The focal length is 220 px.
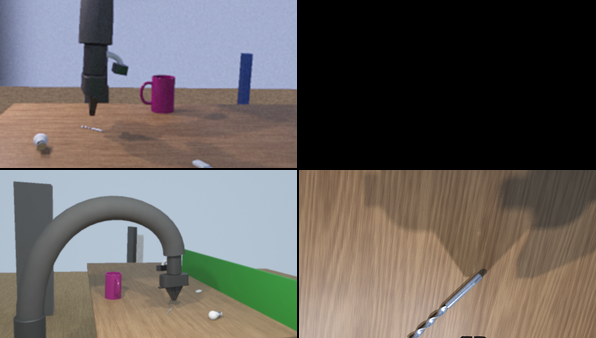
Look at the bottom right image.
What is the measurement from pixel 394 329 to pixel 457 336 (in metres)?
0.043

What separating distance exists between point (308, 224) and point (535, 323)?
0.158 m

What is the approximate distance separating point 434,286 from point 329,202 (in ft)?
0.269

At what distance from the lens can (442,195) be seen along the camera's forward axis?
0.130m

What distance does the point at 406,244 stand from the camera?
13.6 centimetres

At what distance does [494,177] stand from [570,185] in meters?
0.046

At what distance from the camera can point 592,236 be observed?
13.5 cm

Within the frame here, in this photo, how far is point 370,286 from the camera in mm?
141

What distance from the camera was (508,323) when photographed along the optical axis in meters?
0.146

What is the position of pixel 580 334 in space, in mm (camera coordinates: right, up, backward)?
(90, -55, -148)

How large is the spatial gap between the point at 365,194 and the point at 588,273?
0.484 feet

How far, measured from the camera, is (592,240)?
13.5cm

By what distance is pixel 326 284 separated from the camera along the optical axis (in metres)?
0.141

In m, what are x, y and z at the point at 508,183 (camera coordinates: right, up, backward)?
(0.036, 0.042, -0.129)

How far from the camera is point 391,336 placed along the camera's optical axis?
0.485 feet

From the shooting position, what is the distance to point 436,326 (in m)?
0.147

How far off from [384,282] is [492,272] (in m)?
0.070

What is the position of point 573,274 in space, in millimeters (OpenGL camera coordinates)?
(81, -13, -140)
